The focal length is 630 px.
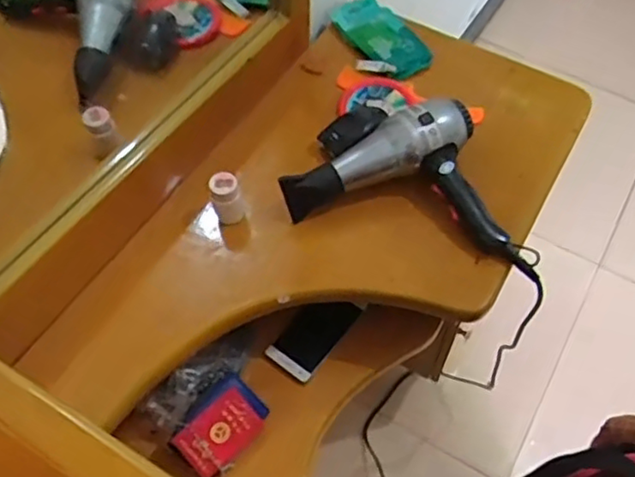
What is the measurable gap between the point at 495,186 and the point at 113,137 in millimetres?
580

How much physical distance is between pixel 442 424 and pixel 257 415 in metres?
0.700

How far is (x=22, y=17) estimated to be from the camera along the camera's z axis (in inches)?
39.03

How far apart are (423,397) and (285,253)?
0.712 meters

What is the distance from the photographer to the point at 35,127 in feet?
2.729

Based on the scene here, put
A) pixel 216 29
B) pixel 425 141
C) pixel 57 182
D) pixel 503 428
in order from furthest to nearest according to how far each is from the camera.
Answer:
1. pixel 503 428
2. pixel 216 29
3. pixel 57 182
4. pixel 425 141

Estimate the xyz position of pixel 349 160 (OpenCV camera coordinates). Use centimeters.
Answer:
(4.0, -9.6, 77.8)

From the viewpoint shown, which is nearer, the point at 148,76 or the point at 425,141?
the point at 425,141

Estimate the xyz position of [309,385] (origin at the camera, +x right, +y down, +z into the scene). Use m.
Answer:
(-0.009, 0.189, 0.821)

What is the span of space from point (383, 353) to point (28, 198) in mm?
531

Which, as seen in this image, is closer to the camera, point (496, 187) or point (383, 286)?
point (383, 286)

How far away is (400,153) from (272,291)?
236 millimetres

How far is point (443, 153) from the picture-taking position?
77.4cm

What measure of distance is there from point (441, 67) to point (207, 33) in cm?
36.0

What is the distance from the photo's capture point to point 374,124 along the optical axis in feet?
2.748

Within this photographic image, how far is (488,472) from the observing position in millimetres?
1332

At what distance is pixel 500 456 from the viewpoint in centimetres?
133.5

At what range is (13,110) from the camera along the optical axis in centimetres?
83.9

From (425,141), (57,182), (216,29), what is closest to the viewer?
(425,141)

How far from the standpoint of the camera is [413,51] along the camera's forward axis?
3.050 ft

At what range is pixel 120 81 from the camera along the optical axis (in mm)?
910

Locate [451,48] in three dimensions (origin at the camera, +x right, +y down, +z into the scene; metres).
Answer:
(0.201, -0.285, 0.939)

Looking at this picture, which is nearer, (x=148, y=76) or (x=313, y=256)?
(x=313, y=256)
